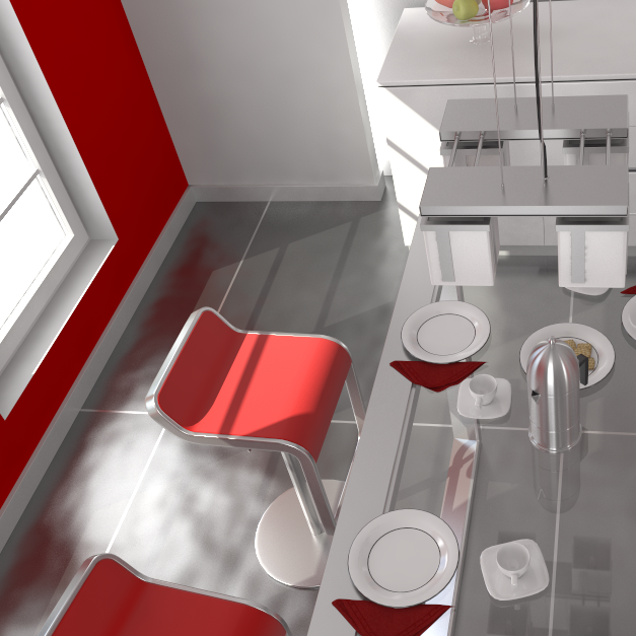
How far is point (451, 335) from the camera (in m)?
2.153
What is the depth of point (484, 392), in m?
1.951
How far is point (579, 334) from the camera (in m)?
2.046
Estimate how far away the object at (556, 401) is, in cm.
182.4
